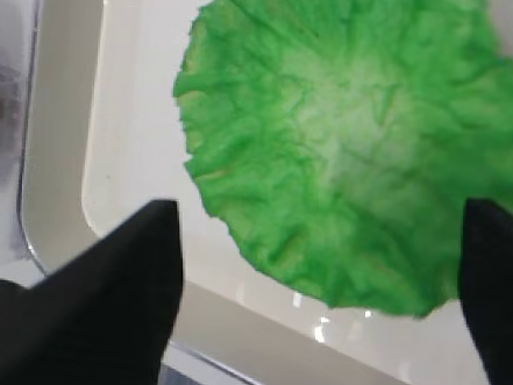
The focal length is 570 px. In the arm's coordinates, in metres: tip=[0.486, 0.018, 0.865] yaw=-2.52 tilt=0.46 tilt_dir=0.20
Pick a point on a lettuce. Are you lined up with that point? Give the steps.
Lettuce: at (354, 102)
Going straight down, the gripper lands at: (390, 174)
Offset right in the picture ≈ -0.013 m
Offset up in the picture ≈ 0.021 m
Picture right, in the arm's axes = (cos(yaw), sin(yaw)) = (cos(-2.52), sin(-2.52)) = (-0.813, -0.582)
Picture up, in the arm's axes = (-sin(yaw), cos(yaw)) = (0.582, -0.813)
Move = offset right × picture right + offset up × picture up = -0.013 × (-0.813, -0.582) + 0.021 × (0.582, -0.813) = (0.023, -0.010) m
New position = tip + move = (0.486, 0.018) + (0.023, -0.010) = (0.509, 0.008) m
Length of the move = √(0.023² + (-0.010)²) = 0.025 m
Lined up (within 0.02 m)? 0.025 ≥ 0.02, so no
